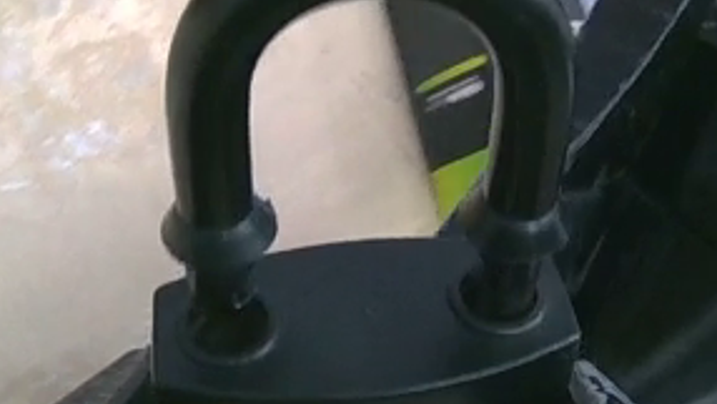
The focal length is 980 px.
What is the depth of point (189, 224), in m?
0.106
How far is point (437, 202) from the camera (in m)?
0.449
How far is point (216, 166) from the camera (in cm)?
10.0
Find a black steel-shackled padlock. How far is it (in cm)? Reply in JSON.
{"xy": [362, 392], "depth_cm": 11.7}
